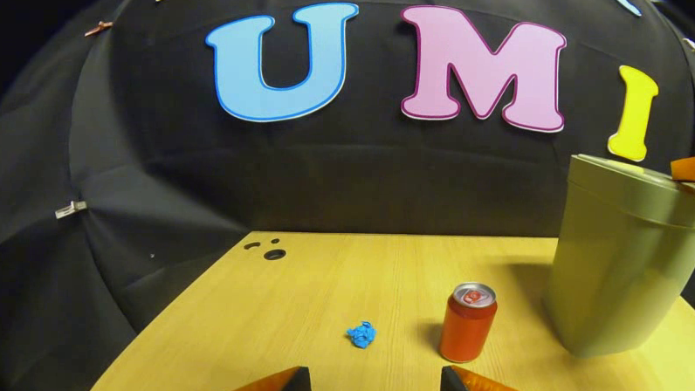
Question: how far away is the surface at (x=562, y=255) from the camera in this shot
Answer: It's 13.5 inches away.

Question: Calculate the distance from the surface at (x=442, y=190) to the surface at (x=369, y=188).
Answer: I'd say 6.5 inches.

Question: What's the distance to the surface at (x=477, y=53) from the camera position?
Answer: About 18.2 inches.

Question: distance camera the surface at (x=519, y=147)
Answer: Depth: 20.8 inches.

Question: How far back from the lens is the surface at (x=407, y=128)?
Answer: The camera is 22.2 inches from the surface at (x=407, y=128).

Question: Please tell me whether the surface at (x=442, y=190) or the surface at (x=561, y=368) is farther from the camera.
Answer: The surface at (x=442, y=190) is more distant.

